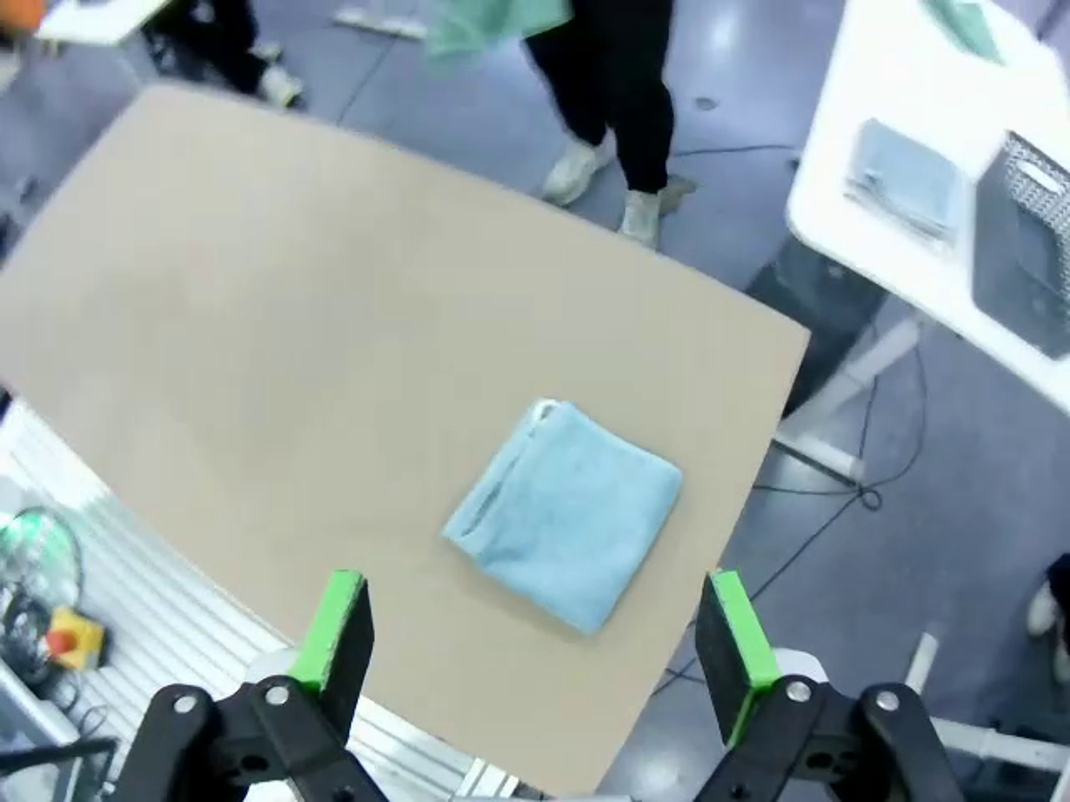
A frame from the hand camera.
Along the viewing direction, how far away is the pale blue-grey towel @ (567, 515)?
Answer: 59.1 centimeters.
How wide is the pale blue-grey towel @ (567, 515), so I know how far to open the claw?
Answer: 18.3 centimeters.
